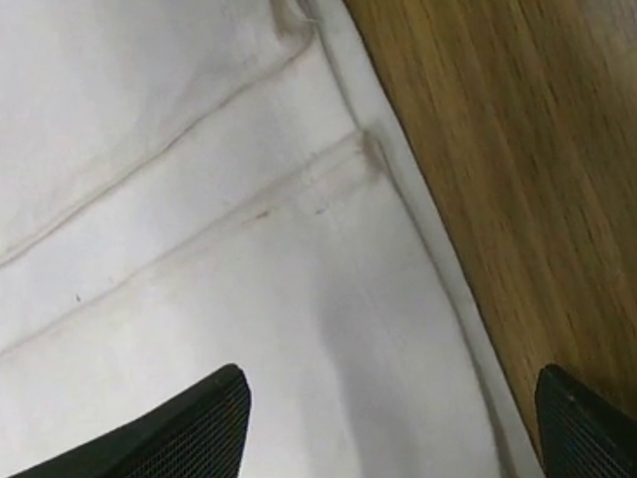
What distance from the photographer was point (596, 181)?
0.442 ft

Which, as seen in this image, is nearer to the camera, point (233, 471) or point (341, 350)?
point (233, 471)

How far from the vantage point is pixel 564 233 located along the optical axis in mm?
140

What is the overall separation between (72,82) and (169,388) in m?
0.099

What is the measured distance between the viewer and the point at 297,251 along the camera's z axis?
18.1cm

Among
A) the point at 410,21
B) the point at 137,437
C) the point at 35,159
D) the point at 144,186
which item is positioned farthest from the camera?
the point at 35,159

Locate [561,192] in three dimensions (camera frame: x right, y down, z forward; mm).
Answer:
(51, -10, 139)

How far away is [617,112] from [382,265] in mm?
64

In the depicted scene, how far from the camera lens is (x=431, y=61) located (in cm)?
15.5

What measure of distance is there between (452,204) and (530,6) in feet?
0.148

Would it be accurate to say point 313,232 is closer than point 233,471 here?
No

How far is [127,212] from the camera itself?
0.218 meters

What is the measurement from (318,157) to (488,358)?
0.065 meters

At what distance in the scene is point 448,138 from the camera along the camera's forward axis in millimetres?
154

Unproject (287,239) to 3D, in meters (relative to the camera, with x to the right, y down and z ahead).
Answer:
(-0.008, 0.000, 0.182)

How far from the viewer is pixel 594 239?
0.446ft

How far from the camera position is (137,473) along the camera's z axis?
0.307ft

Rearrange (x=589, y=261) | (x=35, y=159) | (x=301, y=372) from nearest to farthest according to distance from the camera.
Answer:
(x=589, y=261)
(x=301, y=372)
(x=35, y=159)

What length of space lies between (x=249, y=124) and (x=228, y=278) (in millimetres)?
43

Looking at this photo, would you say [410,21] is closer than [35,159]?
Yes

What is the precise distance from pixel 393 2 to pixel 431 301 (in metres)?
0.069

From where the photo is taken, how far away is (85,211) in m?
0.228

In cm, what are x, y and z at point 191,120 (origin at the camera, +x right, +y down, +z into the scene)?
(-3.5, -3.3, 20.0)
